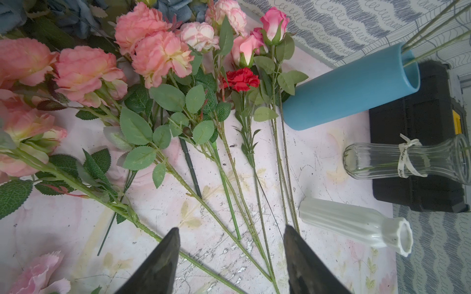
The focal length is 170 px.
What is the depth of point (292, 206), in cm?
38.6
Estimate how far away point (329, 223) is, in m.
0.327
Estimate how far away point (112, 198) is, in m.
0.217
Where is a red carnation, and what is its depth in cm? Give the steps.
Position in the image: (241, 79)
Edge pixels: (223, 84), (258, 76)
Span in pixels = sqrt((258 - 223)^2 + (84 - 76)^2) = 36 px
Physical span: about 6.2 cm
Depth = focal length * physical span / span in pixels = 170 * 6.2 / 36 = 29.3 cm
